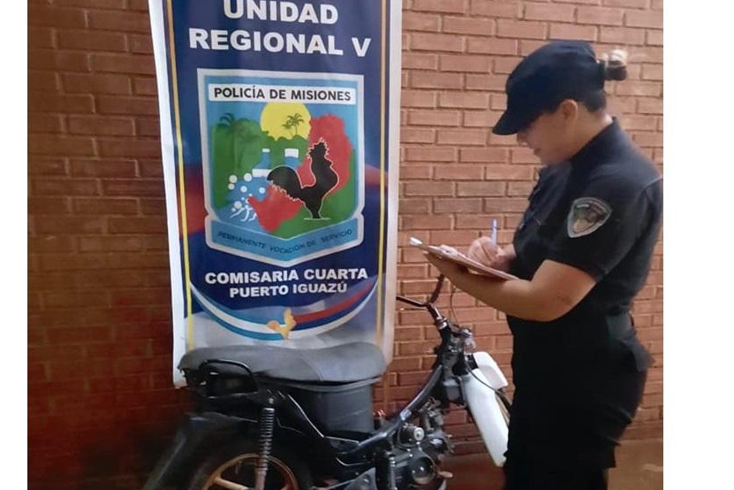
Going straight from the motorcycle at (321, 431) to the police officer at (566, 336) covers 0.73 meters.
